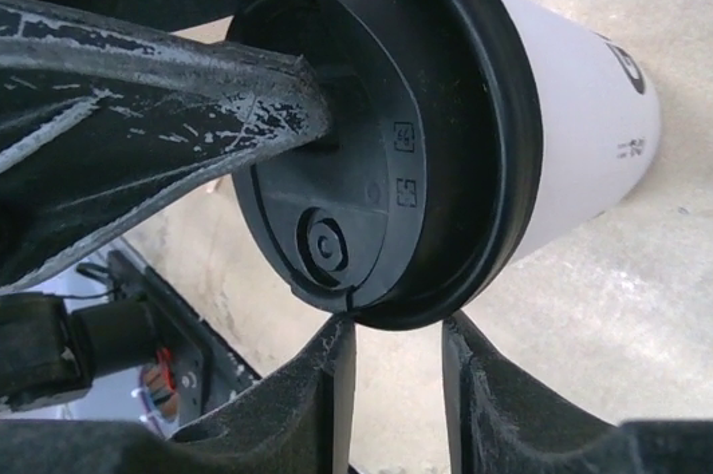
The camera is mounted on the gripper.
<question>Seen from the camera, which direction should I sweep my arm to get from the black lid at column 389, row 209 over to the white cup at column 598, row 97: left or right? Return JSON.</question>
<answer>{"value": "right"}</answer>
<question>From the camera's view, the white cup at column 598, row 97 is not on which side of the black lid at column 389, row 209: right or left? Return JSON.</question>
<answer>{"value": "left"}</answer>
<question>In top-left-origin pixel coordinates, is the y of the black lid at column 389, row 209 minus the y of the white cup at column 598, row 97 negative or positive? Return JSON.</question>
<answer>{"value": "positive"}</answer>
